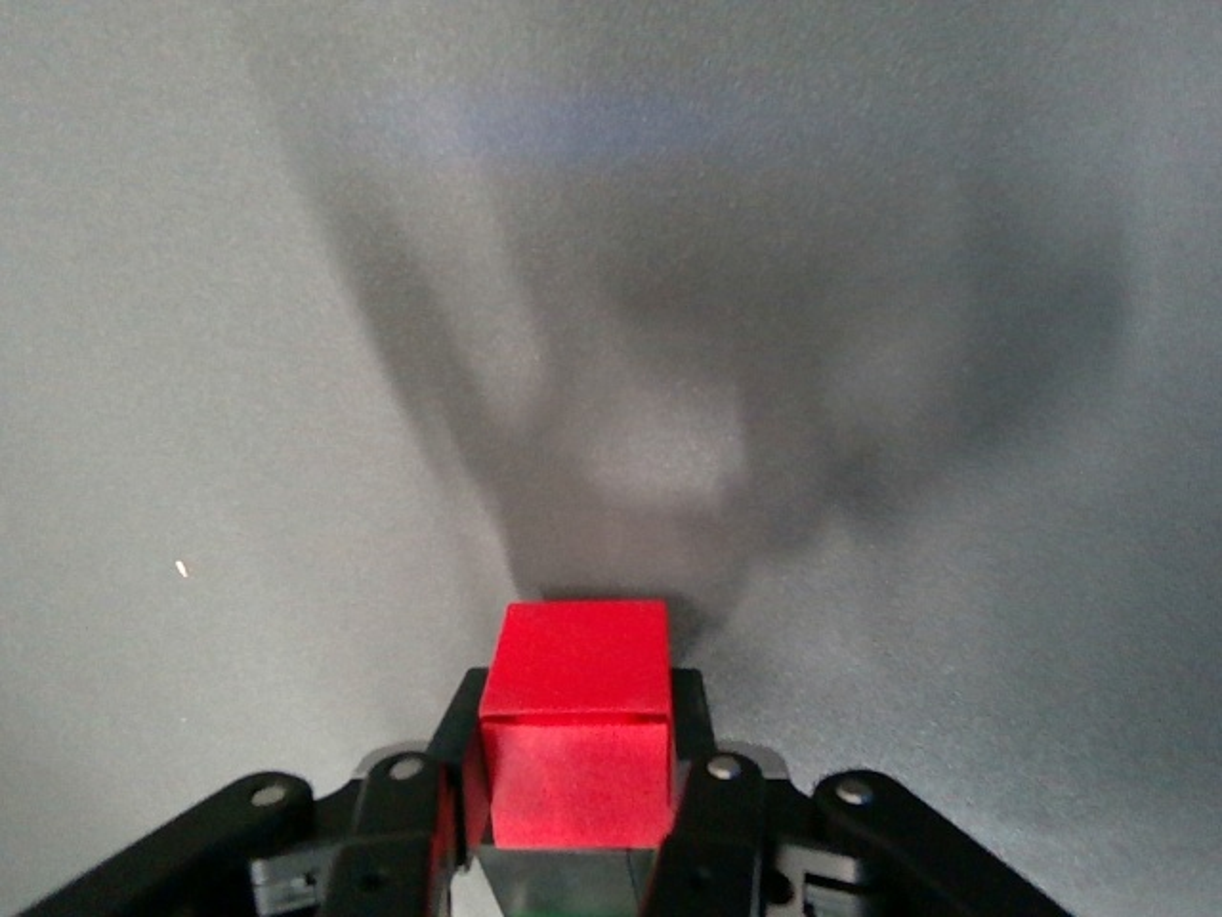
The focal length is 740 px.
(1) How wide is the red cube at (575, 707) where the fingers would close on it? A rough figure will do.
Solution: ~3 cm.
